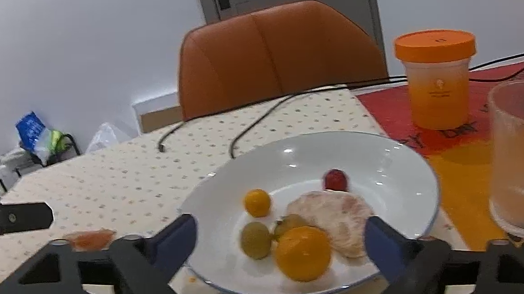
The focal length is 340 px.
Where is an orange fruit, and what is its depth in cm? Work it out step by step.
Location: (303, 254)
Endpoints: (274, 254), (331, 254)
Apparent span = 331 - 274 = 57 px
Physical span ≈ 3.8 cm
Distance from the camera = focal length · physical span / apparent span = 340 · 3.8 / 57 = 22.7 cm
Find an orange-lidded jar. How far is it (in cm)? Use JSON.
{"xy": [437, 57], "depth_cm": 33.9}
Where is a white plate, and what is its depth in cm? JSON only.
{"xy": [386, 172], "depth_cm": 29.4}
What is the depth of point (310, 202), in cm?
28.3
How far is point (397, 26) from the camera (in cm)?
151.2
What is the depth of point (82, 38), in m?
1.622
